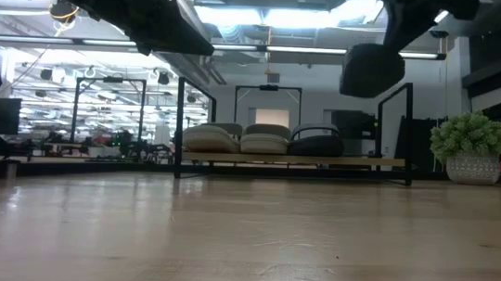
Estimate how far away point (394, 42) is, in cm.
42.5
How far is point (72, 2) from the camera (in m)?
0.347
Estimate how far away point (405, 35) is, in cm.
42.0
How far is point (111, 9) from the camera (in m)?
0.347
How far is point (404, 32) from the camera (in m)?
0.418
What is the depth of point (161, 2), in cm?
35.6
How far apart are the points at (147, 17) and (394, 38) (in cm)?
31.1
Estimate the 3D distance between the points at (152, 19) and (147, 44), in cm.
11.9
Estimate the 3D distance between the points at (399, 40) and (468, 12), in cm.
9.8
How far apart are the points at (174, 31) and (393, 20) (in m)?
0.298
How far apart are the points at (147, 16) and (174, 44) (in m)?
0.080
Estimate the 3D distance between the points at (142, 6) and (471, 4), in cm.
34.8
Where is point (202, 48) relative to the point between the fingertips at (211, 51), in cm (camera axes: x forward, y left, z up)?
-1.3, 0.9, 0.0
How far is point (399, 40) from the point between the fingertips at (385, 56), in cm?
3.0
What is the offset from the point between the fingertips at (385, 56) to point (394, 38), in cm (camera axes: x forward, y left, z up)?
-2.3, -0.6, 1.9
